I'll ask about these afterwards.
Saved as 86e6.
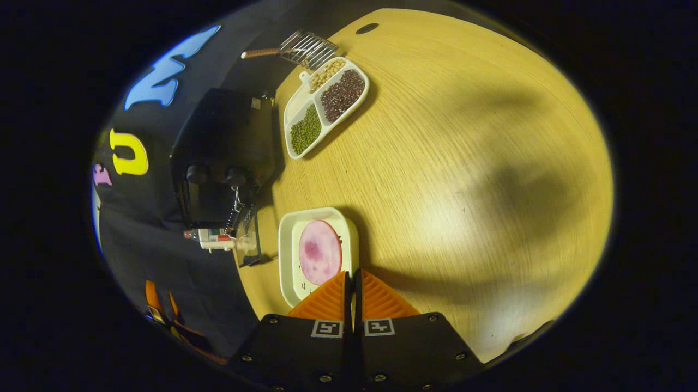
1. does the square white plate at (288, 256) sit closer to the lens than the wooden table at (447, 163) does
no
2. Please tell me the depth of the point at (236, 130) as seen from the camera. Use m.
approximately 0.225 meters
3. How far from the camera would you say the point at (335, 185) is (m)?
approximately 0.189 meters
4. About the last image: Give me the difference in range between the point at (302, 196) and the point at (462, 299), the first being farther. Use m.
approximately 0.141 meters
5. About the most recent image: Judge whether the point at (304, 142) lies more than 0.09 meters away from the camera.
yes
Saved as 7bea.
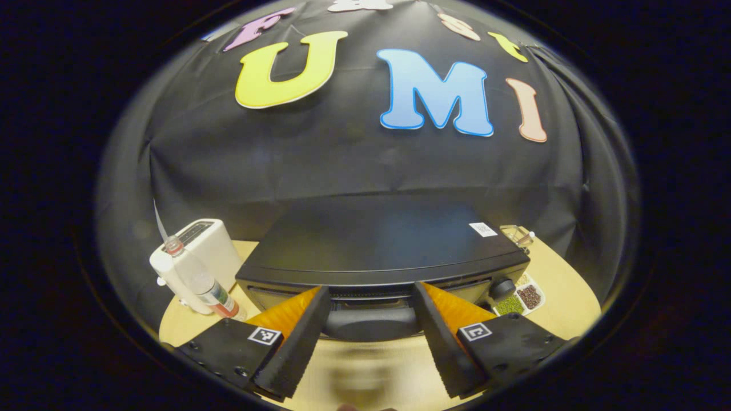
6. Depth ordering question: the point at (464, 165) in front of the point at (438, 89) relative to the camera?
no
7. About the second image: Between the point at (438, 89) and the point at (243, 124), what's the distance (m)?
approximately 0.557 meters
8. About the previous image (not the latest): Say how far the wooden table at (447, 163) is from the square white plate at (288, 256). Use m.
approximately 0.225 meters
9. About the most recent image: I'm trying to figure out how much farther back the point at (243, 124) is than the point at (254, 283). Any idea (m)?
approximately 0.231 meters
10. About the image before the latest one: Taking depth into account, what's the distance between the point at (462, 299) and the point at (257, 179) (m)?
approximately 0.335 meters
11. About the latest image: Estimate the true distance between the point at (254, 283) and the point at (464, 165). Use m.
approximately 0.564 meters
